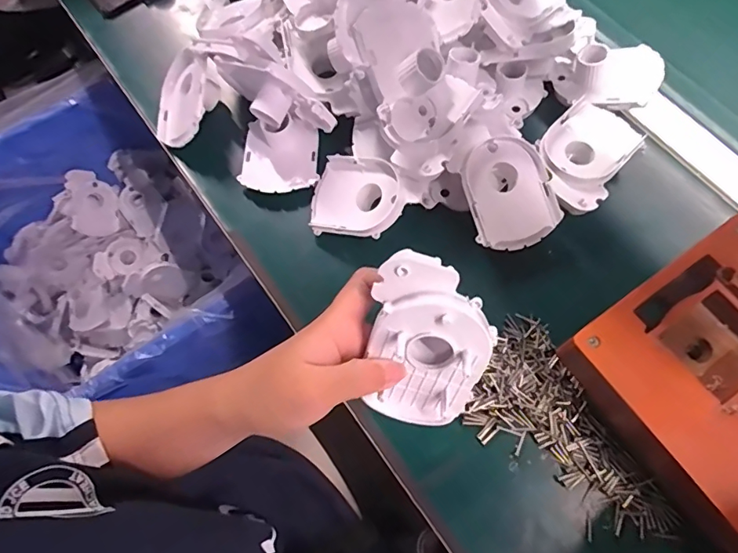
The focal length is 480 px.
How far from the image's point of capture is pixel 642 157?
1.294 ft

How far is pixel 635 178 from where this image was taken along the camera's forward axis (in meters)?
0.401

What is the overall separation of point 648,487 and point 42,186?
2.727 ft

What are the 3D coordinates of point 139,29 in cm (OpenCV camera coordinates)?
(-23.4, -25.4, 50.8)

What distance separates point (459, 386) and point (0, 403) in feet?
0.922

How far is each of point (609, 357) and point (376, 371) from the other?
146 mm

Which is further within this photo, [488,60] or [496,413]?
[488,60]

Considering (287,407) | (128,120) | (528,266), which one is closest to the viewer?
(287,407)

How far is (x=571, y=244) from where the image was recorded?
0.393m

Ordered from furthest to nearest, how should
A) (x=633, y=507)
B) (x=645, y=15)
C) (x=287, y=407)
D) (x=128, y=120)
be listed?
(x=645, y=15) > (x=128, y=120) > (x=633, y=507) > (x=287, y=407)

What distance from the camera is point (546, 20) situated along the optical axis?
1.301ft

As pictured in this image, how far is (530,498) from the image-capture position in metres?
0.329

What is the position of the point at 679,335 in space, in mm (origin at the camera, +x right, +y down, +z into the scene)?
(216, 41, 327)

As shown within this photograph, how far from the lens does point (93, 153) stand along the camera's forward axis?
2.435 ft

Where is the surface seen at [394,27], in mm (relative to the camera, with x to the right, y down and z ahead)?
(19, -180, 350)

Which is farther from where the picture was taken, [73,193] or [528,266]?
[73,193]

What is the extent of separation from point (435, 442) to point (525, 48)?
32.0cm

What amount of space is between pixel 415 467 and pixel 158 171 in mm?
667

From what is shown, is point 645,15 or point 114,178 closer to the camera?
point 114,178

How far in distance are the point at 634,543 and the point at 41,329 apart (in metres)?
0.845

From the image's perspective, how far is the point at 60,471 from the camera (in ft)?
0.801

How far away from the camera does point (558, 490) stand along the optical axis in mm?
327

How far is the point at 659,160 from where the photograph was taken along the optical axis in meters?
0.390
